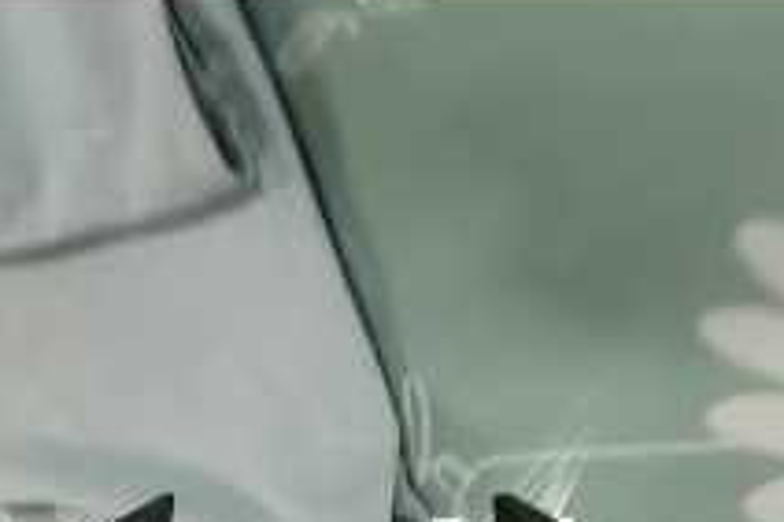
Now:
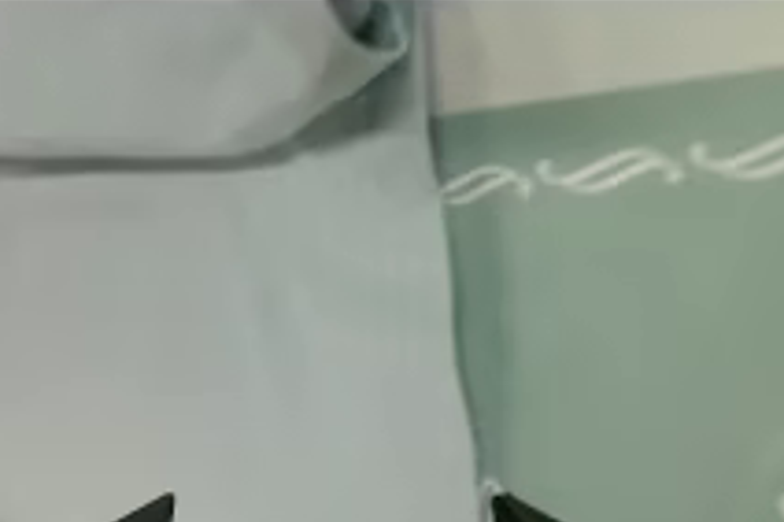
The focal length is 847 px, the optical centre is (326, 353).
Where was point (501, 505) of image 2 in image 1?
on the gripper
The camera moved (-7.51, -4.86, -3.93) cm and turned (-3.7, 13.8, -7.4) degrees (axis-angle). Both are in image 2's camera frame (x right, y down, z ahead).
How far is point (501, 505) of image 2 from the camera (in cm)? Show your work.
In image 1: it moves with the camera, so can't triangulate
Depth by eye ≈ 19.0 cm
